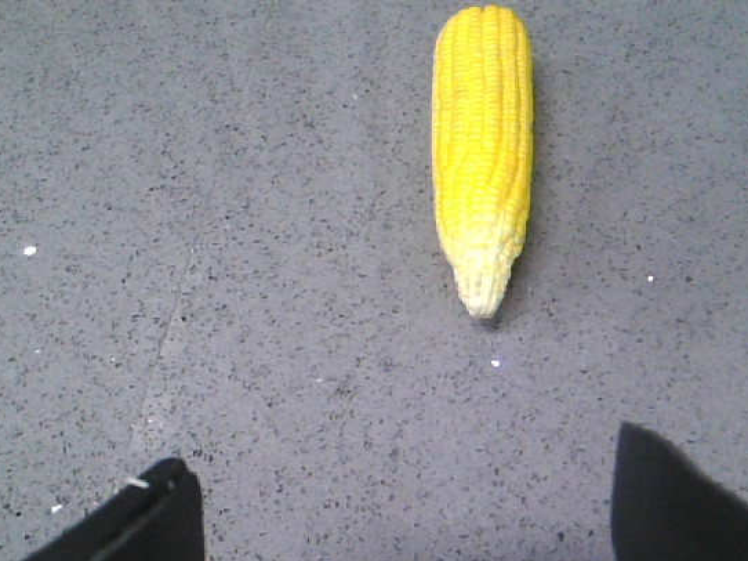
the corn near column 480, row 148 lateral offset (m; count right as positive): +0.032
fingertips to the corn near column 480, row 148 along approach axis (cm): 21.3
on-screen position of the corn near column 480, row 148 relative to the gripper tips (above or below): above
